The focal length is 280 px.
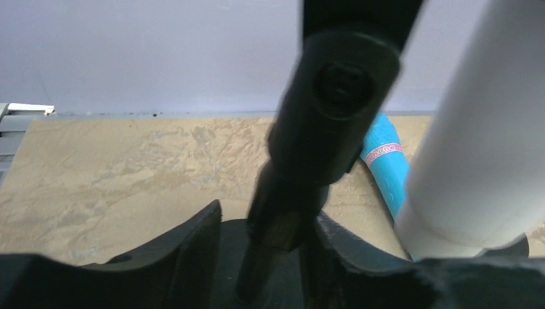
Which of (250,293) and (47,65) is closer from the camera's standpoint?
(250,293)

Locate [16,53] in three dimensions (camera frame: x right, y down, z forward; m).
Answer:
(-0.223, -0.089, 0.235)

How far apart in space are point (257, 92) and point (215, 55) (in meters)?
0.066

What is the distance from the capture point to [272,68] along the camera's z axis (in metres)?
0.305

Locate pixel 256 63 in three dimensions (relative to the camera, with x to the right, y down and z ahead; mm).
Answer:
(-21, -100, 295)

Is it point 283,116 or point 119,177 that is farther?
point 119,177

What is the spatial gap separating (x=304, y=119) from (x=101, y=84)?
279 millimetres

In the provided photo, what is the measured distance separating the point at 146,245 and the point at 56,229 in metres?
0.161

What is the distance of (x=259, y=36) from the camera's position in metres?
0.274

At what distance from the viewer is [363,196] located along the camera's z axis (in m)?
0.270

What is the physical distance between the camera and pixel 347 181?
0.910 ft

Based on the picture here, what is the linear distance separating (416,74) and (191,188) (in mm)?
316

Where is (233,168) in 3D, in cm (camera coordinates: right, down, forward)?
(-4.0, 1.0, 26.0)

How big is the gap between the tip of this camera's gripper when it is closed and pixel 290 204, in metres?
0.059

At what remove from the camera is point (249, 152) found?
0.277m

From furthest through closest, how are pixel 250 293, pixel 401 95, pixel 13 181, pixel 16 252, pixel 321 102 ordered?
pixel 401 95
pixel 13 181
pixel 16 252
pixel 250 293
pixel 321 102

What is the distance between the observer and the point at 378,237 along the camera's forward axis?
0.796 feet

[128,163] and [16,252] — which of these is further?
[128,163]

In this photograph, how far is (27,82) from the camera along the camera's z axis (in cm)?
25.5

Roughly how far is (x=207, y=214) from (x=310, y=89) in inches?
3.02

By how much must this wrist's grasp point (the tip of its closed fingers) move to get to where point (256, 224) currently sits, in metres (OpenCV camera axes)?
(0.000, 0.001, -0.043)

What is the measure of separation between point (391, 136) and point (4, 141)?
0.359 metres

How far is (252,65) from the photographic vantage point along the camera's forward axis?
0.295 metres

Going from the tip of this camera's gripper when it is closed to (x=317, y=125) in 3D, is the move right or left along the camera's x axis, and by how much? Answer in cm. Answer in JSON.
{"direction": "right", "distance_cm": 1.8}

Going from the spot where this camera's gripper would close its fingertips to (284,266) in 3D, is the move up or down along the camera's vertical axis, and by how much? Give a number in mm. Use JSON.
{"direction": "down", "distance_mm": 51}

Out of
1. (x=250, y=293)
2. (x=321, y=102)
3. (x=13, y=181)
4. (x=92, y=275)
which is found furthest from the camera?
(x=13, y=181)

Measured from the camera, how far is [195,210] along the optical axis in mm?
225
